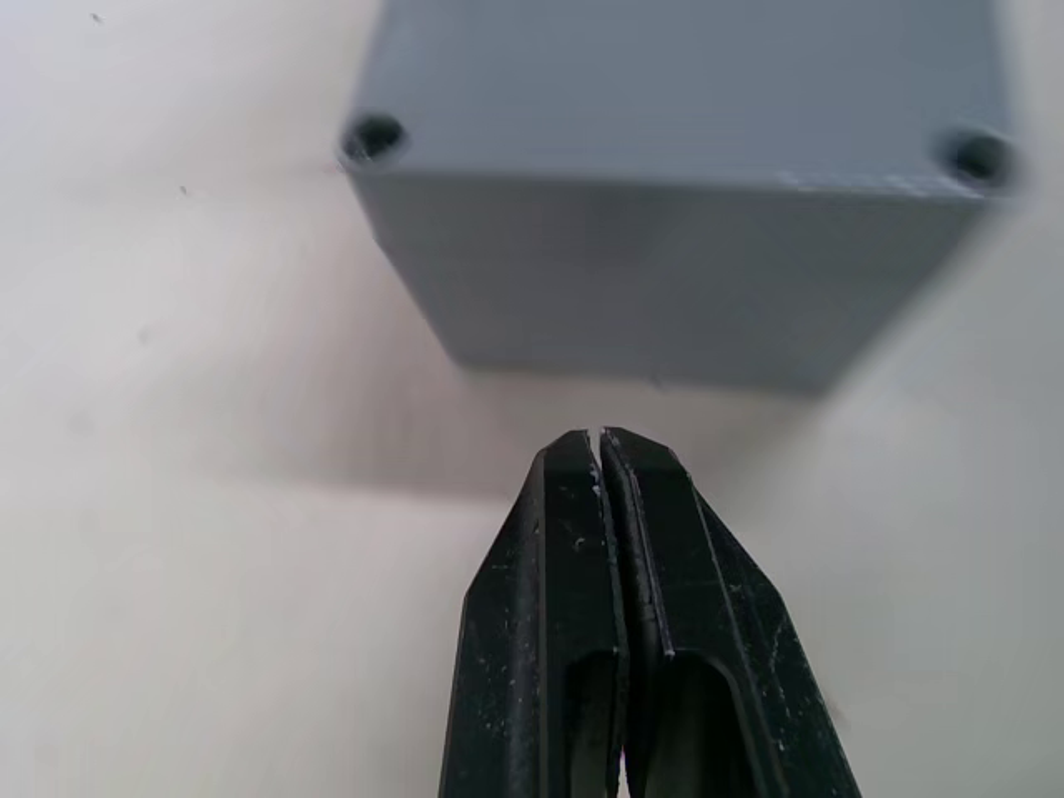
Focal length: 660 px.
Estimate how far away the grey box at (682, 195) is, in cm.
7.1
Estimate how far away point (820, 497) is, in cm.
10.9
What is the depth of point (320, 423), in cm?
12.2
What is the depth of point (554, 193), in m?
0.072
